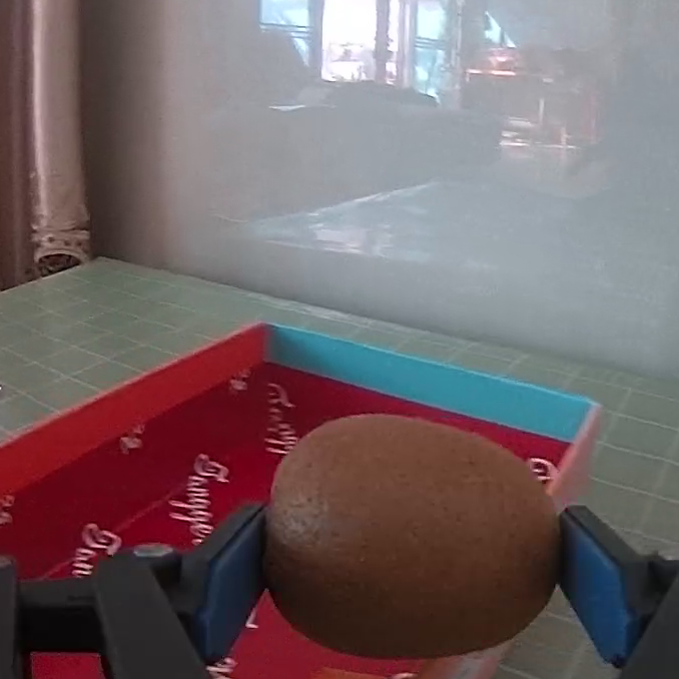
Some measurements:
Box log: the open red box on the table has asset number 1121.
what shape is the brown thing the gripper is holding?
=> It's a rounded oval, like an egg lying on its side.
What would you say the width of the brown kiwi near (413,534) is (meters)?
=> 0.047 meters
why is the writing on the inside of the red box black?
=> it's not black, the writing is white
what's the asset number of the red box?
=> 1121
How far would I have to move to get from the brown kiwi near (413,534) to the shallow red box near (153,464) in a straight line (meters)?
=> 0.217 meters
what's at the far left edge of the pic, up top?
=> looks like a curtain
